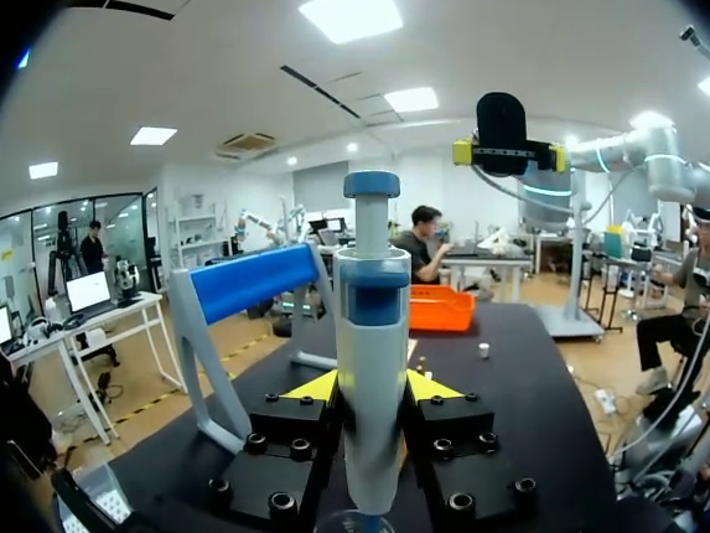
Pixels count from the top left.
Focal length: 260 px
From where this photo was taken, how far away is the pipette at (372, 311) in meters? Return JSON.
Answer:
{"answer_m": 0.09}
How far back from the lens is the spot at pixel (243, 104) in meters? Return JSON.
Answer:
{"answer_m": 2.50}
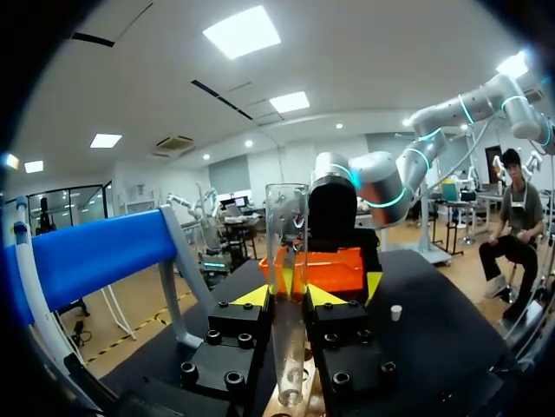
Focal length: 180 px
From where this photo was taken, how far away is the spot at pixel (223, 161) in meters? Return JSON.
Answer:
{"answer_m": 5.77}
How far back from the lens is the spot at pixel (322, 287) in meters? Return JSON.
Answer:
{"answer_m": 0.44}
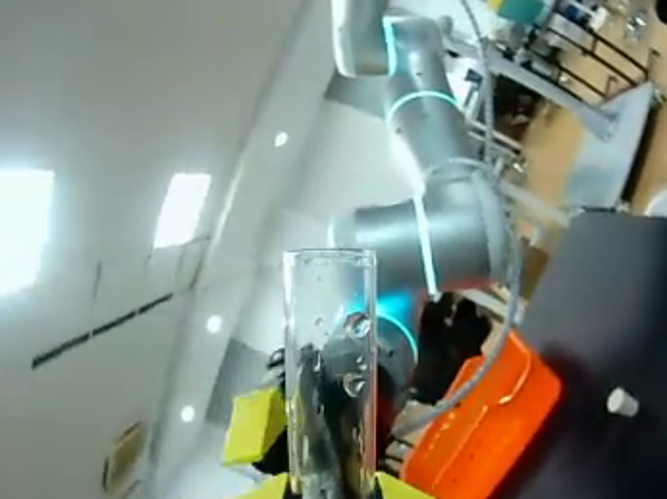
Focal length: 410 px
From where this photo was taken, how far away is the spot at pixel (610, 72) in meters? Return JSON.
Answer:
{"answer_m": 2.39}
How far back from the lens is the spot at pixel (432, 472) in meters? Return JSON.
Answer:
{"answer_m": 0.58}
